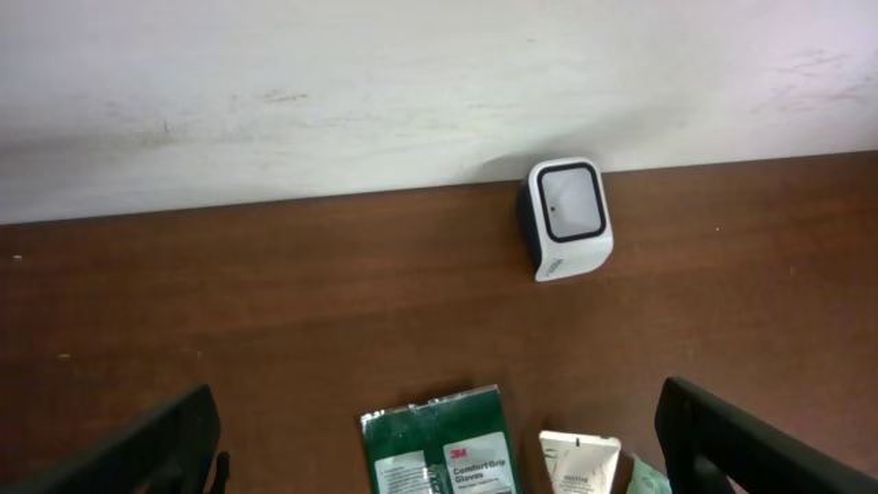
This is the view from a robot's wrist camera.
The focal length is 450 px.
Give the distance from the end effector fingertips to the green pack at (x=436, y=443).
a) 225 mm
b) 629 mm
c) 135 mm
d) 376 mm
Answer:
d
